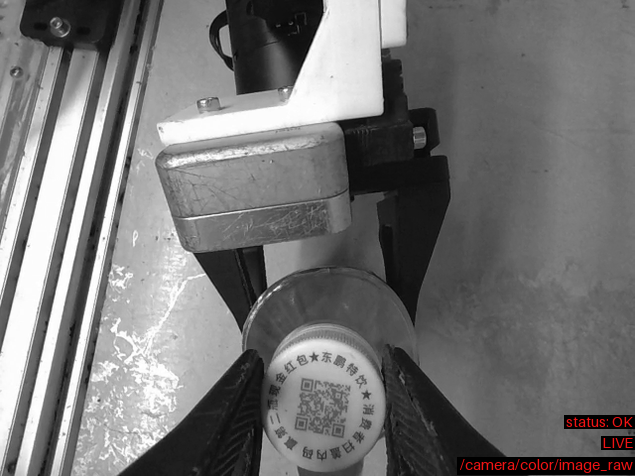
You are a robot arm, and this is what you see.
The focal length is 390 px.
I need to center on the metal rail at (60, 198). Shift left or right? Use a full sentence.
Relative to the end effector, the metal rail at (60, 198) falls on the left.

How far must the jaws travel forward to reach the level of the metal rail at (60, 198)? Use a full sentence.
The along-axis distance from the fingertips to the metal rail at (60, 198) works out to 19.9 cm.

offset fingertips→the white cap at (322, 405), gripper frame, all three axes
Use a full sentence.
The move that takes the tool tip to the white cap at (322, 405), in its own frame, is 0.0 cm left, 0.2 cm down and 0.9 cm back.

